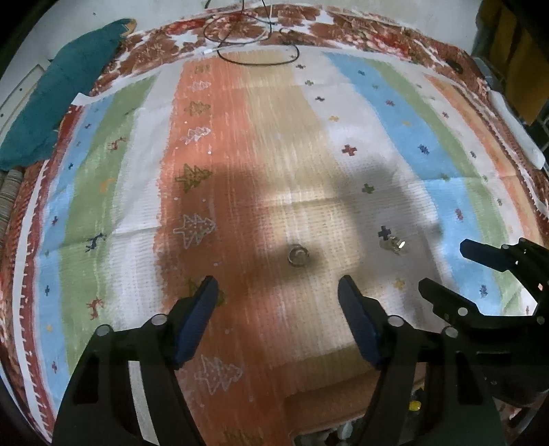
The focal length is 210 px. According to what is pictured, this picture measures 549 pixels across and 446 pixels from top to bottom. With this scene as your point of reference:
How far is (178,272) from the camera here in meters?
0.177

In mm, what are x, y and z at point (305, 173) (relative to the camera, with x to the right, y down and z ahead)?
(30, -58, 226)

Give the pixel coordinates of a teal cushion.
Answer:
[58, 93]

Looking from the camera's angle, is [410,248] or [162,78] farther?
[162,78]

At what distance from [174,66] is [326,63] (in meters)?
0.336

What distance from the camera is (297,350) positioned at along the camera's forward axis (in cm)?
15.8

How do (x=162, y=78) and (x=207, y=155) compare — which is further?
(x=162, y=78)

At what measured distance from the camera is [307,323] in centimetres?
16.8

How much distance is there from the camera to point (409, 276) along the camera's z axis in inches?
7.29

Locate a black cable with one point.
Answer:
(254,65)

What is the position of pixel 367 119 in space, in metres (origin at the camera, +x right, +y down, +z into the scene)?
(0.135, -0.162, 0.270)

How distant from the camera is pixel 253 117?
25.7 cm

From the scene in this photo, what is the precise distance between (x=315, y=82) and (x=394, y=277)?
0.329 meters

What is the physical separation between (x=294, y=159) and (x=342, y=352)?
0.679 ft

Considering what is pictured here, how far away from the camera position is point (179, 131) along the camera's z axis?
24.5 cm

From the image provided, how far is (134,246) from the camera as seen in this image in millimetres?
182

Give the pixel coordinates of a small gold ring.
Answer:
(298, 256)

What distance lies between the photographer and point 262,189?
0.707 feet

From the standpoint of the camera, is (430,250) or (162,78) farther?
(162,78)
